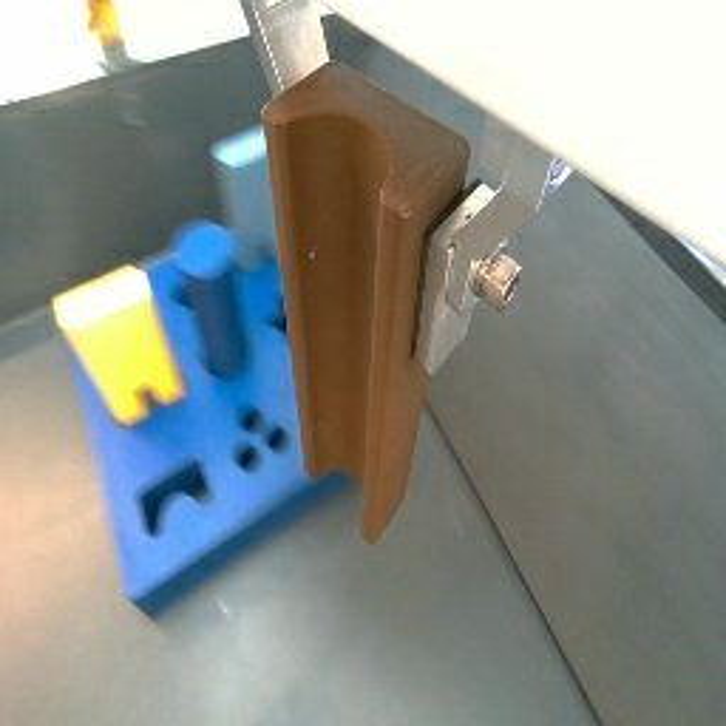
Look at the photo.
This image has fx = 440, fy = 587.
Distance between the board seen at (194,540) and the yellow notched block seen at (117,336) please
About 0.126 m.
Identify the one closer to the camera: the board seen at (194,540) or the spot at pixel (489,222).
The spot at pixel (489,222).
Give me the range from the camera to the yellow notched block seen at (117,336).
About 0.312 m.
How far is the spot at pixel (112,540) from me, looking through this camera?
About 0.378 m.
For this image, is the camera closer to the spot at pixel (24,239) or not, when compared with the spot at pixel (418,599)? (yes/no)
No.
